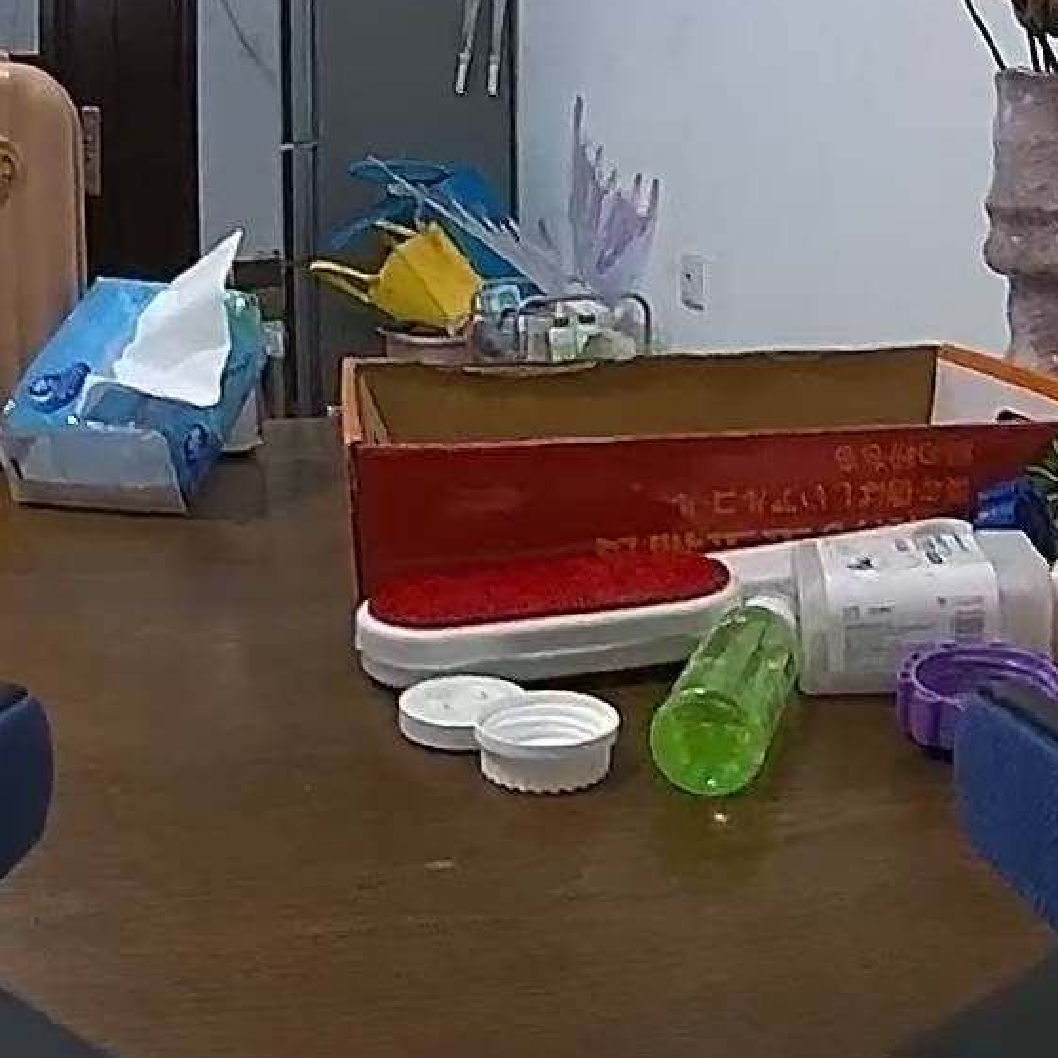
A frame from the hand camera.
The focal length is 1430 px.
Query: Reading the image from its top edge downward, does the tissue pack come before the white bottle at (x=916, y=601)?
Result: Yes.
Query: Splitting the photo down the middle, which half would be safe to throw away if the green bottle at (x=726, y=699) is needed, right or left?
Result: Left.
Query: Supposing the image were spun a quarter turn twice, would the white bottle at (x=916, y=601) lie to the left or right of the tissue pack?
Result: Left.
Query: If someone looks at a mirrored copy of this photo, which side, left or right, should they search for the tissue pack?
Result: Right.
Query: Right or left: which direction should I push the red cardboard box at (x=707, y=477) to widen its gap from the photo's centre line?
Result: Right.
